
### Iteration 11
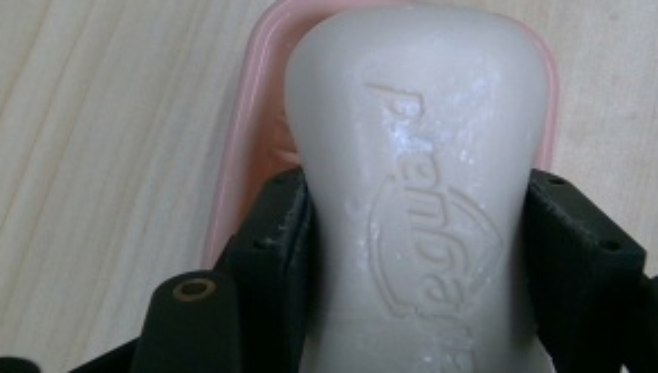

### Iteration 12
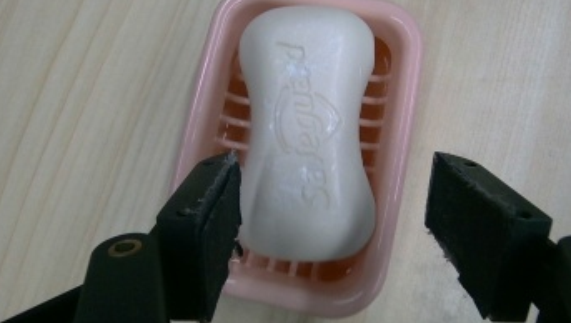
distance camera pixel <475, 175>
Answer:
3.3 in
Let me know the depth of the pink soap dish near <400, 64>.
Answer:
5.4 in
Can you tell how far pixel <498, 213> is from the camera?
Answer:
2.7 in
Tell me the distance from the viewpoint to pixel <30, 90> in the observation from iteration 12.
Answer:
7.5 in
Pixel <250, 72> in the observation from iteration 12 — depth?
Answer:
5.1 in
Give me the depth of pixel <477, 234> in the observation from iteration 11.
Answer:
2.9 in
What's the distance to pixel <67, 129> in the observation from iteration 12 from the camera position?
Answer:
7.3 in
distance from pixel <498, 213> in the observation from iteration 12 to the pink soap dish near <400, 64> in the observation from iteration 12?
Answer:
3.3 in
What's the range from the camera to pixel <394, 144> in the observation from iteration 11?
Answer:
3.0 in
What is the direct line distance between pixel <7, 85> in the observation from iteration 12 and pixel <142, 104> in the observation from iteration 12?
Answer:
2.9 in
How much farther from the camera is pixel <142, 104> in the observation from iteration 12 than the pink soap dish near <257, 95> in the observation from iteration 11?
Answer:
1.8 in
